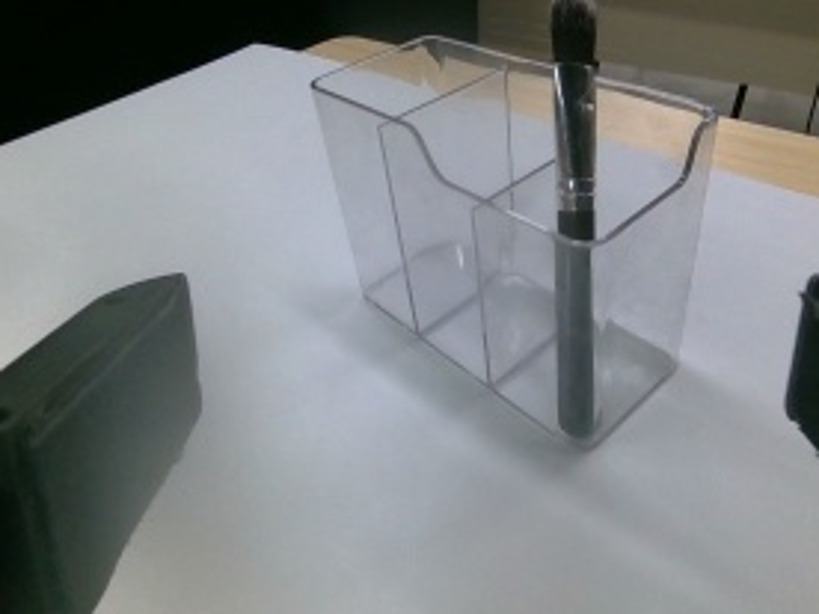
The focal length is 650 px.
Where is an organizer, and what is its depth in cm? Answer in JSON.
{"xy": [437, 111], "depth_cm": 22.1}
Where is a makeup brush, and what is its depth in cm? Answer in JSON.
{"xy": [574, 10], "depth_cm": 19.4}
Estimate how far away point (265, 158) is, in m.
0.412
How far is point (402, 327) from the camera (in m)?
0.270
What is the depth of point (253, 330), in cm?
27.9
